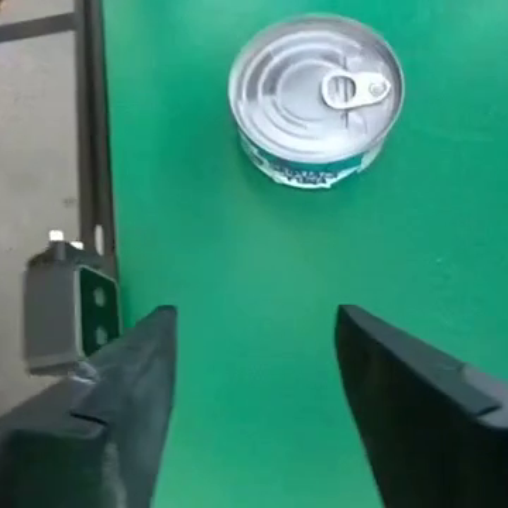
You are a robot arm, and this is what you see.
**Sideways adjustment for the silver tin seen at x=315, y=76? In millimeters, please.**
35 mm right

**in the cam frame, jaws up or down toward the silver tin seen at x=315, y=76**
Up

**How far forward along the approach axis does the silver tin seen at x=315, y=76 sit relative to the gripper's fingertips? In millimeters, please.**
About 155 mm

